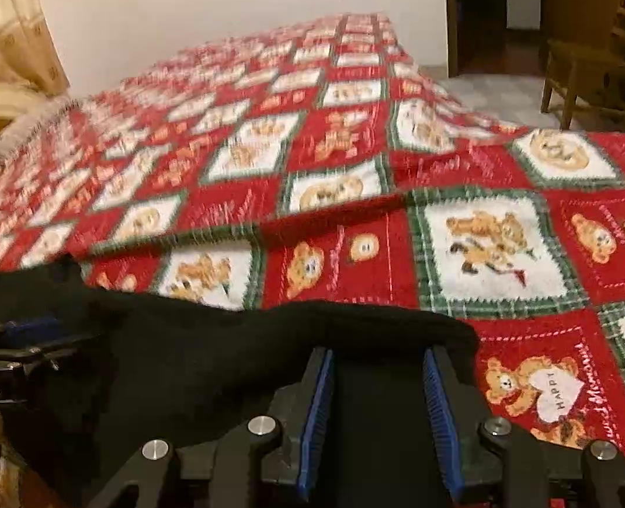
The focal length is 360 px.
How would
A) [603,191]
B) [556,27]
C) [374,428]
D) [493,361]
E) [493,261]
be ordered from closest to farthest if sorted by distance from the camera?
[374,428], [493,361], [493,261], [603,191], [556,27]

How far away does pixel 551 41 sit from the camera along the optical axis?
4.153 ft

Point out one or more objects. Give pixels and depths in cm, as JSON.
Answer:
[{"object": "wooden chair", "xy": [594, 61], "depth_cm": 103.7}]

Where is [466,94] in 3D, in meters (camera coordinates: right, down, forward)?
(0.897, -0.988, 1.884)

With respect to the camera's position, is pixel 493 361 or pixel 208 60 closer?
pixel 493 361

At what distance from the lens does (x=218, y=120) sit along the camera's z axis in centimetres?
48.5

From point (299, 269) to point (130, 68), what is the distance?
95.21 inches

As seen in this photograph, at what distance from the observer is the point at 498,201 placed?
203mm

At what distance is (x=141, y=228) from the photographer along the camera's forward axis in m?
0.321

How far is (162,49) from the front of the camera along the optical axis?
187.7 centimetres

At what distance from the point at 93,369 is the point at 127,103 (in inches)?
37.61

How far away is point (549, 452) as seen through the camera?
60 mm

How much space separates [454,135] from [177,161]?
12.56 inches

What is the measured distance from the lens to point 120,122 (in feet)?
2.208

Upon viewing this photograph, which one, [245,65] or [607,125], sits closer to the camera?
[245,65]

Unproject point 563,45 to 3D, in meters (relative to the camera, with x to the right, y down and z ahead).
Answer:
(1.153, -1.045, 1.198)

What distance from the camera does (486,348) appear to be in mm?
144

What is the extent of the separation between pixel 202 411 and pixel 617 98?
2078 mm
